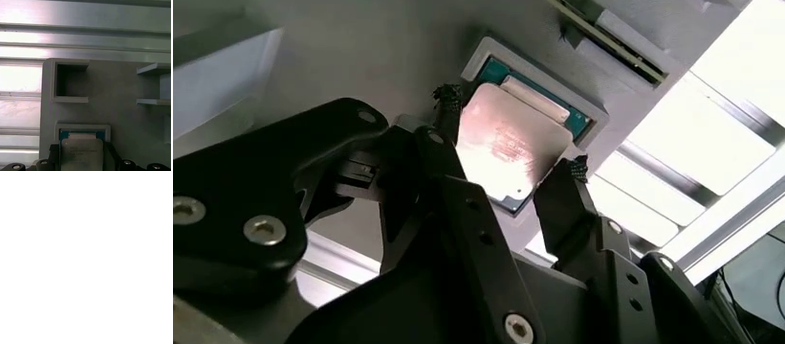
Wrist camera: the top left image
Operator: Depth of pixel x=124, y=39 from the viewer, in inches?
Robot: 7.4 in.
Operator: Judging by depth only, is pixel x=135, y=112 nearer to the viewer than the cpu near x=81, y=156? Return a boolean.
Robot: False
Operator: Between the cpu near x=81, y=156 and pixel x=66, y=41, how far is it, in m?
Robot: Roughly 0.128 m.
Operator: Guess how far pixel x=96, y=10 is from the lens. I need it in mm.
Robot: 185 mm, roughly.
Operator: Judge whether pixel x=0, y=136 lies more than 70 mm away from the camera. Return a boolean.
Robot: True
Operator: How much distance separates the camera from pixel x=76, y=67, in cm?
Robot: 14.9 cm.
